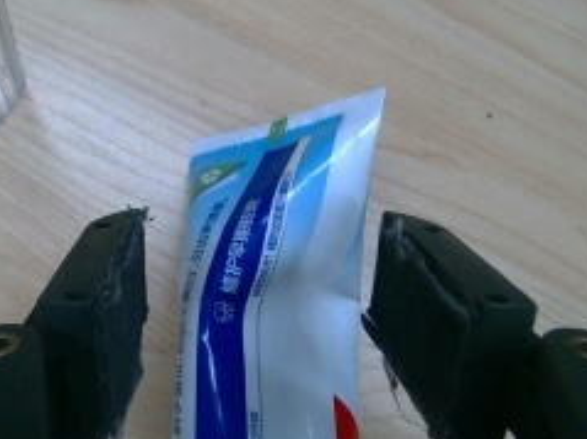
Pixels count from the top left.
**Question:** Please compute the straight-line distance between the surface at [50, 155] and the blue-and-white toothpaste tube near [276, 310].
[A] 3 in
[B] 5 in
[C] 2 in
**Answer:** A

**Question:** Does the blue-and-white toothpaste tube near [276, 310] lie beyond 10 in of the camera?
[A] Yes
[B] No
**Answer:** B

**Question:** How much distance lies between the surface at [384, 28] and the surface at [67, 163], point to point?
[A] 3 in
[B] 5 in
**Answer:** B

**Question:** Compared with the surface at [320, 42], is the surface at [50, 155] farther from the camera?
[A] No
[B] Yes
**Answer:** A

